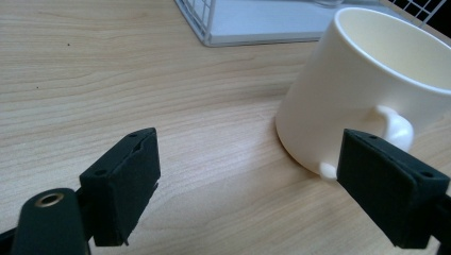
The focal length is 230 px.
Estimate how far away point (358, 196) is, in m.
0.08
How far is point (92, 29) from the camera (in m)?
0.22
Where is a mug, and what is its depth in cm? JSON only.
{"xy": [371, 85], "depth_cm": 11.1}
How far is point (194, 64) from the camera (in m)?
0.22
